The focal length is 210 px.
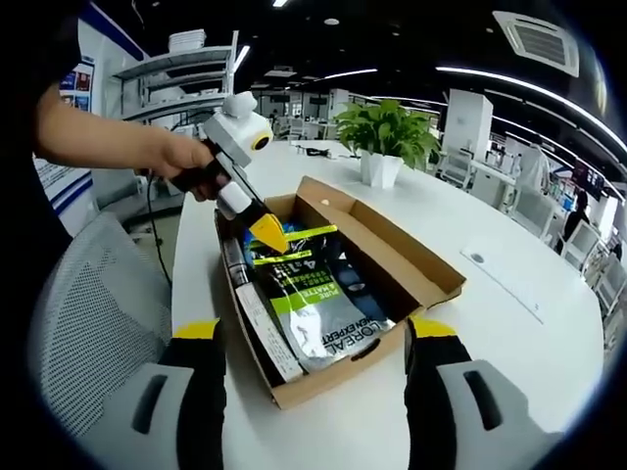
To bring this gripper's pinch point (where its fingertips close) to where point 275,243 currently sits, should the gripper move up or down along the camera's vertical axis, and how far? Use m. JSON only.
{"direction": "up", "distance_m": 0.043}

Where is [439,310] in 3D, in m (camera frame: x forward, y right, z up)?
(0.266, 0.196, -0.124)

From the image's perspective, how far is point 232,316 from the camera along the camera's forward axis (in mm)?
248

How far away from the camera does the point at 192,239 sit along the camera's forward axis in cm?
38.9

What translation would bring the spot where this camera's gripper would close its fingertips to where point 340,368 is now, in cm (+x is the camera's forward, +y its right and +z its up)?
(0.6, 0.8, -4.9)

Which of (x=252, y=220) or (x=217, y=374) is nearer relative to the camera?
(x=217, y=374)

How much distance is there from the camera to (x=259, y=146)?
0.787 feet

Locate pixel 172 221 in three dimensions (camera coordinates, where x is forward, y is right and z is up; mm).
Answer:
(1869, -1539, 114)

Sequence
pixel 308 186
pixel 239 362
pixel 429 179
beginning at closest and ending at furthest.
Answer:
pixel 239 362 < pixel 308 186 < pixel 429 179

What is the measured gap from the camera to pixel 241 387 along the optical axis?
167 mm

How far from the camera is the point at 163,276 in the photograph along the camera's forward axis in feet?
0.90

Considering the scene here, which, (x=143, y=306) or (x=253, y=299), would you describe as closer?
(x=253, y=299)

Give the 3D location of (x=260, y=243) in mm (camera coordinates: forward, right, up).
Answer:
(234, -63, -13)

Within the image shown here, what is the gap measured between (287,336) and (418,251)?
0.892 feet

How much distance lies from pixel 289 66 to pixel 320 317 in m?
6.68

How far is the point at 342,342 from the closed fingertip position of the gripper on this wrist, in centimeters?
6.1

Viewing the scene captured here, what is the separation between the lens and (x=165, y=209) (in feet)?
6.24

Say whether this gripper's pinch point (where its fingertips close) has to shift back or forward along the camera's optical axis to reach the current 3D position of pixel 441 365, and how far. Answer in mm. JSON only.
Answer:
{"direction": "back", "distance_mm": 72}

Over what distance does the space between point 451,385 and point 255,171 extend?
87.5 cm

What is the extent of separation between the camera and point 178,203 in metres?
2.02

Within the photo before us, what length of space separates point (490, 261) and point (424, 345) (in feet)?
1.59

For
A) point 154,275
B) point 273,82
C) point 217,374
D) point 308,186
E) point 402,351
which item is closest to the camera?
point 217,374

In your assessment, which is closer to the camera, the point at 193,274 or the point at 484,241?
the point at 193,274

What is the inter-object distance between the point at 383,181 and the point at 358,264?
1.772ft

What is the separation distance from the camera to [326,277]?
0.754 ft

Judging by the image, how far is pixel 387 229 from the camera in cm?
39.1

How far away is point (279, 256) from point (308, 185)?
0.20m
